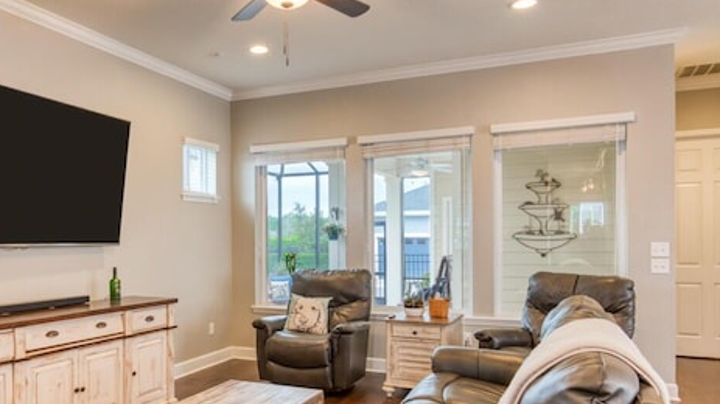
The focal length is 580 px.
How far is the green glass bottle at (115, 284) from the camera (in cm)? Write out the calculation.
Edge pixels: (115, 266), (115, 302)
Real size ≈ 26.8 cm
Apparent size = 302 − 266 = 36 px
Distance = focal length × real size / apparent size = 580 × 26.8 / 36 = 431.8 cm
